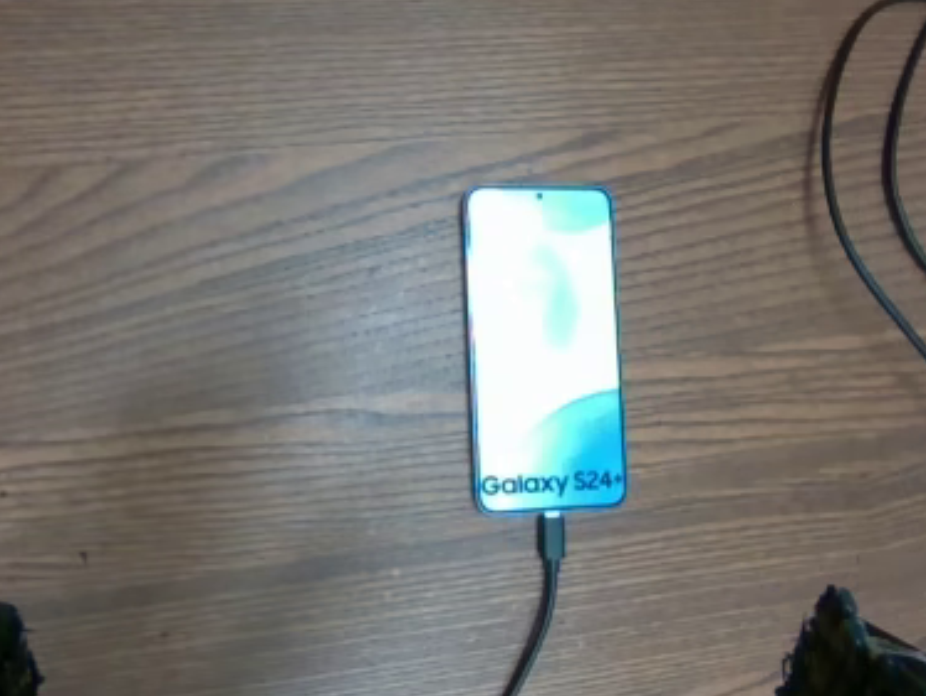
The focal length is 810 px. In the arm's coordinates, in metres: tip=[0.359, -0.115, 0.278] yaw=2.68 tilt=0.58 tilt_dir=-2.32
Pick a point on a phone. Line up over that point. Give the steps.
Phone: pixel (536, 229)
Where the gripper would land: (310, 492)
Offset right in the picture ≈ 0.107 m
Offset up in the picture ≈ 0.129 m
Picture right, in the arm's axes = (cos(yaw), sin(yaw)) = (cos(2.68), sin(2.68)) = (-0.895, 0.445)
Picture up, in the arm's axes = (-sin(yaw), cos(yaw)) = (-0.445, -0.895)
Move = offset right * picture right + offset up * picture up = 0.107 * (-0.895, 0.445) + 0.129 * (-0.445, -0.895) = (-0.153, -0.068) m
Target = tip + move = (0.359, -0.115) + (-0.153, -0.068) = (0.206, -0.183) m
Length of the move = sqrt((-0.153)^2 + (-0.068)^2) = 0.167 m
Lined up to begin with (within 0.02 m)? 0.167 >= 0.02, so no
